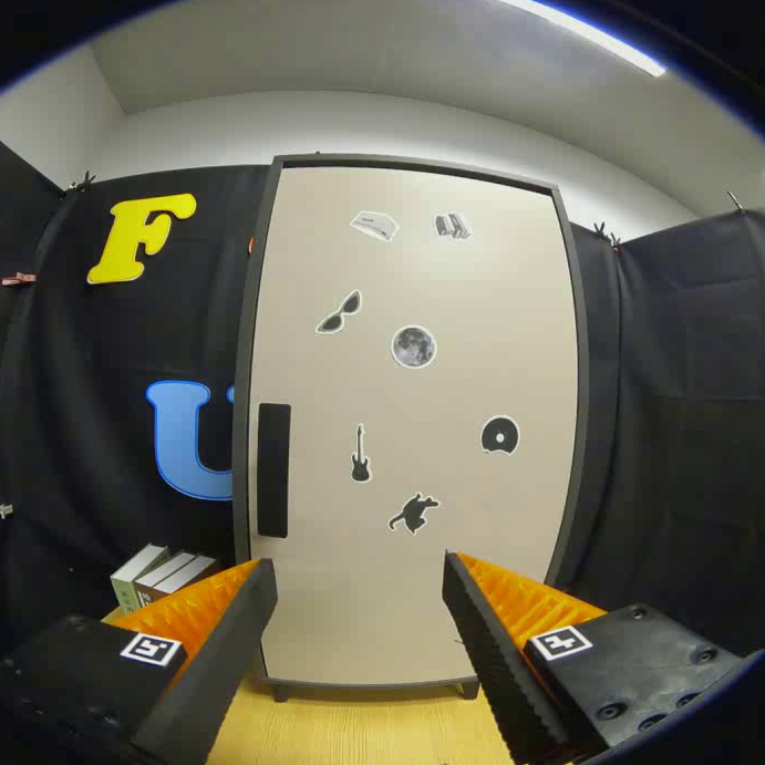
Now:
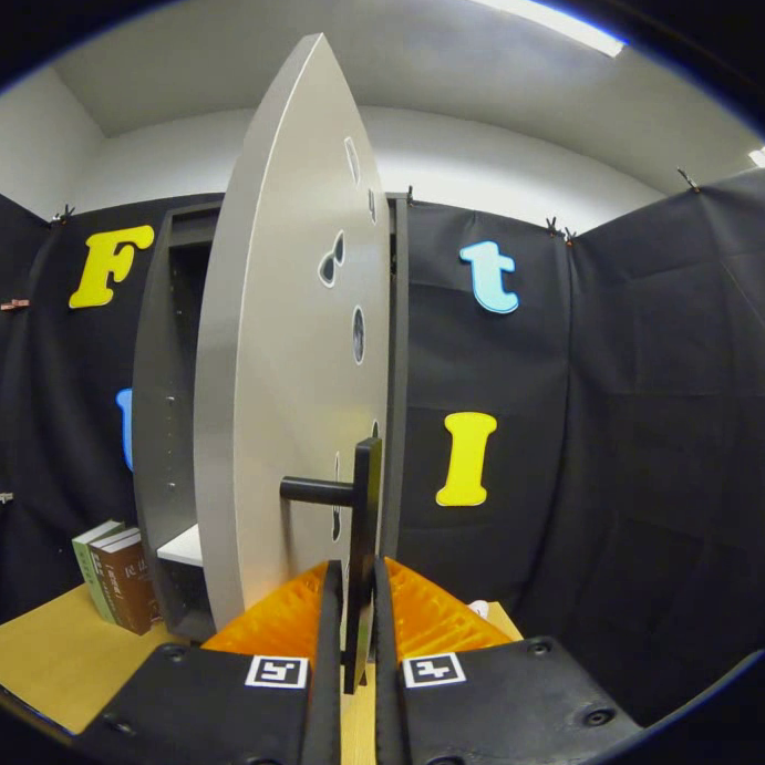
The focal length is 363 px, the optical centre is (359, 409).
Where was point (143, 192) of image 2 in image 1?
[175, 161]
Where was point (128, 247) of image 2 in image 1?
[164, 216]
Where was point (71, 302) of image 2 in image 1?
[90, 277]
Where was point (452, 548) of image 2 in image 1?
hidden
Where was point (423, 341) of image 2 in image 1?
hidden
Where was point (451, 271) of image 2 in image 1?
hidden
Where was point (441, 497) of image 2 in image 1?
hidden
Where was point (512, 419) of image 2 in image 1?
hidden
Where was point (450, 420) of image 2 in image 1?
hidden
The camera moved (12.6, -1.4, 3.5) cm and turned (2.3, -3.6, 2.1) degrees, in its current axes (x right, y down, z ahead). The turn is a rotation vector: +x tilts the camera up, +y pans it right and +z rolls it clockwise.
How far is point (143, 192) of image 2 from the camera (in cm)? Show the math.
In image 1: (175, 161)
Lens distortion: too large to triangulate
Estimated depth ≈ 80.3 cm
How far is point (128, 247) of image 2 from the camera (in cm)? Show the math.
In image 1: (164, 216)
Lens distortion: too large to triangulate
Estimated depth ≈ 74.0 cm
